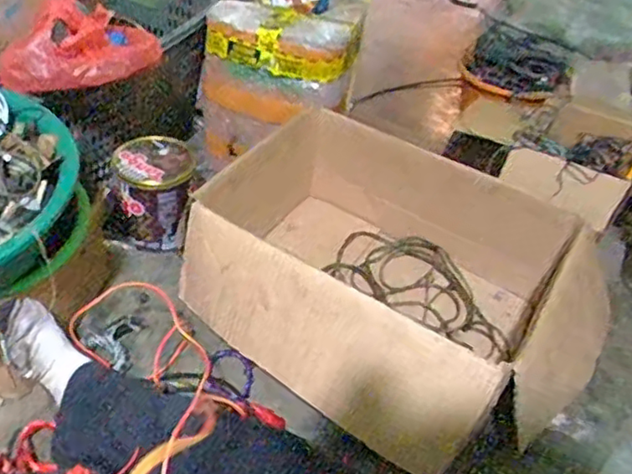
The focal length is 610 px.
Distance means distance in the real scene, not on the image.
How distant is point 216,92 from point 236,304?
0.501m

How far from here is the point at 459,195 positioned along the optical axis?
41.46 inches

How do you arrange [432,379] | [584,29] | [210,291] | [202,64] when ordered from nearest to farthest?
[432,379] → [210,291] → [202,64] → [584,29]

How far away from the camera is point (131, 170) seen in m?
1.024

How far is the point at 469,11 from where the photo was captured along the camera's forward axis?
216.1 centimetres

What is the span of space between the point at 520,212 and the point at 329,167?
0.334 m

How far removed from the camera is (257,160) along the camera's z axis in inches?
45.40

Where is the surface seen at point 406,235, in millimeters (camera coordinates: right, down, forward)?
(163, -3, 1134)

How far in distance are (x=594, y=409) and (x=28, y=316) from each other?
0.803m

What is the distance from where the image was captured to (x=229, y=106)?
3.864 ft

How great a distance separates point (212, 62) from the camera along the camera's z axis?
112.7 centimetres

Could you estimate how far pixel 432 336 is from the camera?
0.753 meters

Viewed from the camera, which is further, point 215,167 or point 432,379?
point 215,167

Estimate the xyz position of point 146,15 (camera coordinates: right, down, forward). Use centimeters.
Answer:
(-36.5, -47.8, 128.2)

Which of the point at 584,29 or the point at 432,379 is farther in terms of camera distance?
the point at 584,29

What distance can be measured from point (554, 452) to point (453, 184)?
16.89 inches

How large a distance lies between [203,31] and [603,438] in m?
0.925

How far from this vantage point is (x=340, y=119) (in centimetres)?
108.2

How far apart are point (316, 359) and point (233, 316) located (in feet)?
0.429

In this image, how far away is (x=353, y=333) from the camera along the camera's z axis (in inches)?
31.20

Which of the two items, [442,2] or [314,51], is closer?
[314,51]

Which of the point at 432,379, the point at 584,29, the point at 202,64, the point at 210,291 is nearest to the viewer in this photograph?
the point at 432,379

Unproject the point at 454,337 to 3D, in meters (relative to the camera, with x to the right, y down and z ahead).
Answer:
(0.220, 0.161, 1.008)
